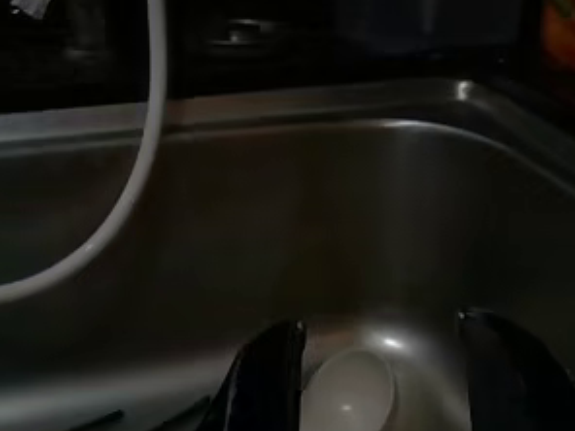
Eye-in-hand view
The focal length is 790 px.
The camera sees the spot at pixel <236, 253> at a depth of 0.547 m.
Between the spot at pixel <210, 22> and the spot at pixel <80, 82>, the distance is 0.110 m.
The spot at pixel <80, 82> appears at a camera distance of 0.504 m.
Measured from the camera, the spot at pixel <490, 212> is 0.501 m away.
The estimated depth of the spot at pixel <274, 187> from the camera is 0.534 m.
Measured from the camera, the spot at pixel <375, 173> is 0.542 m away.
